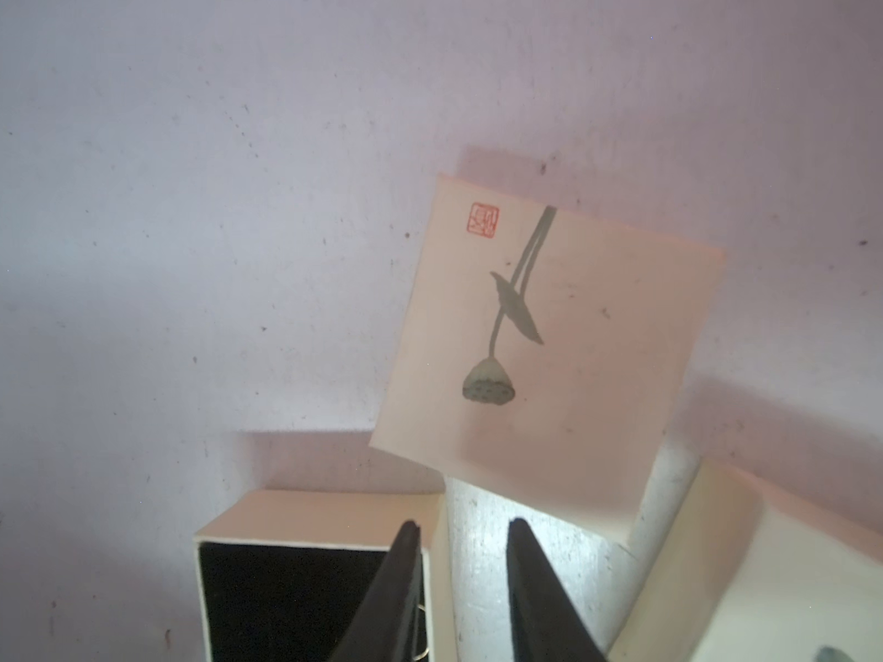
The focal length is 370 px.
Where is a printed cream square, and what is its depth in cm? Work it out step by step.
Location: (552, 354)
Edge pixels: (506, 498), (583, 216)
Size in the image = √((583 − 506)² + (498 − 216)²) = 292 px
Physical size ≈ 8.5 cm
Distance from the camera = focal length × physical size / size in the image = 370 × 8.5 / 292 = 10.8 cm
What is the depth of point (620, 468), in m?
0.113
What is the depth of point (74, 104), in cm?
15.8
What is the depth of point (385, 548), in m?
0.116
